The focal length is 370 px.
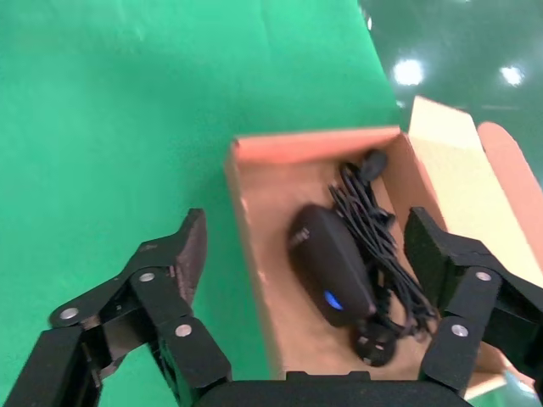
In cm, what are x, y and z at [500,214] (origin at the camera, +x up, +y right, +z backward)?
(-1.3, 25.9, -40.8)

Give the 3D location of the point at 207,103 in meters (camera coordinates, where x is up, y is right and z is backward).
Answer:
(0.098, -0.063, -0.368)

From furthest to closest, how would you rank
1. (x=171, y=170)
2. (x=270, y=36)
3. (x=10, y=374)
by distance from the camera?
(x=270, y=36), (x=171, y=170), (x=10, y=374)

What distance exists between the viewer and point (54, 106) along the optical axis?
325mm

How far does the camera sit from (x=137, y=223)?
0.302m

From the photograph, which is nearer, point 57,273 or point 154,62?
point 57,273

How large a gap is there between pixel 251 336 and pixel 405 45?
0.428 metres

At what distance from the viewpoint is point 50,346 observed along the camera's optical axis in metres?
0.084

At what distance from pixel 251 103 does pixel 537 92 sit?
1.507ft

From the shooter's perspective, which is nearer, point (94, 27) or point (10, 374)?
point (10, 374)

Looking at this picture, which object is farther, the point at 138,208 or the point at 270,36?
the point at 270,36

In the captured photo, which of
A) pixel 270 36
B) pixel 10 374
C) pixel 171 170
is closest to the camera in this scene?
pixel 10 374

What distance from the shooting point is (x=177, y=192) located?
323mm

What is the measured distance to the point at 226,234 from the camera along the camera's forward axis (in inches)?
12.55

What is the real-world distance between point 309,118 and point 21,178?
26.6 cm

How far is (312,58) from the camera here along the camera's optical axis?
43.4 centimetres

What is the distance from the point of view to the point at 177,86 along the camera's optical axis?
0.367 metres

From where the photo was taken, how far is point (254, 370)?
0.280 meters

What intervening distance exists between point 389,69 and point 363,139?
0.561 feet

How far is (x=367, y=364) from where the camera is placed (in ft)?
0.997

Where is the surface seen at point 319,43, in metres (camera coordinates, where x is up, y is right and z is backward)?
(0.194, 0.058, -0.448)

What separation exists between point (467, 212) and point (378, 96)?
0.563ft

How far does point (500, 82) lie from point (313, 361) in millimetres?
487
